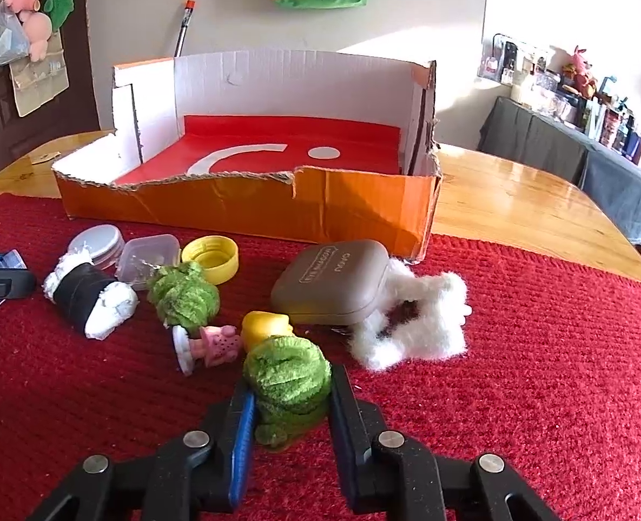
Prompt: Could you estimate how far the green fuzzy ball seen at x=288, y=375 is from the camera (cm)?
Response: around 9.4 cm

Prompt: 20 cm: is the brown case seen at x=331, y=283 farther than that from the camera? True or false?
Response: false

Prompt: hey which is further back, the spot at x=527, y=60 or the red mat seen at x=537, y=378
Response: the spot at x=527, y=60

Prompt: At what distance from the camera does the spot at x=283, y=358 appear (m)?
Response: around 0.097 m

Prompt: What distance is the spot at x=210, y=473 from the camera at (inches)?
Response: around 2.4 in

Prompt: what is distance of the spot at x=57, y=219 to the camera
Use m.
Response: around 0.221 m

